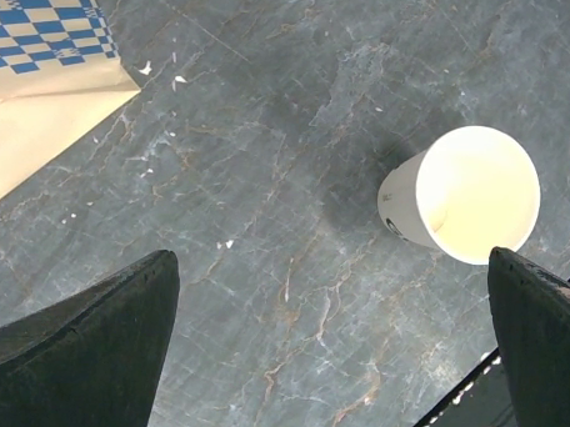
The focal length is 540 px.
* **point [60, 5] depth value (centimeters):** 23.6
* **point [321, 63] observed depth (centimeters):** 43.1
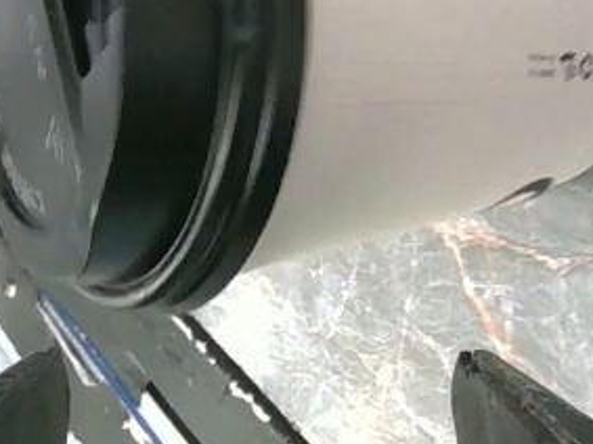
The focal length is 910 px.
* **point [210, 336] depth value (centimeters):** 34.2
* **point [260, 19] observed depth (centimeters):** 12.0
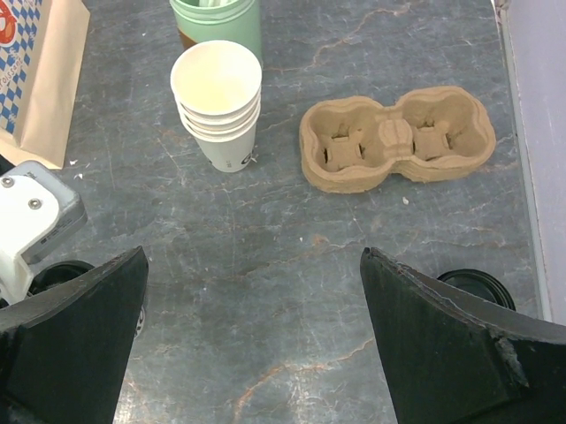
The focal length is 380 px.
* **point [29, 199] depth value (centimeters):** 18.4
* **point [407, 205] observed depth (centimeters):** 50.1
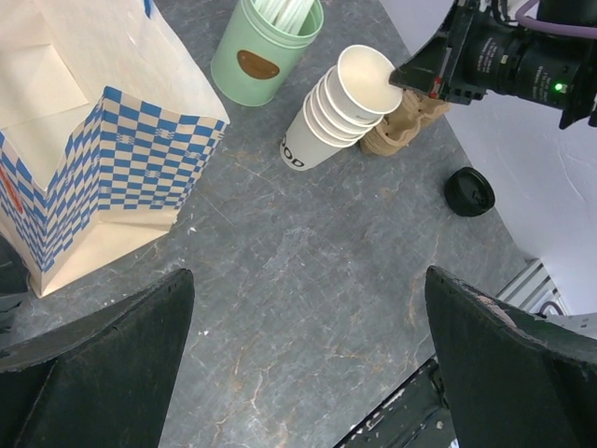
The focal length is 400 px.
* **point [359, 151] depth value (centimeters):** 68.5
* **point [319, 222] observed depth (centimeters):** 60.5
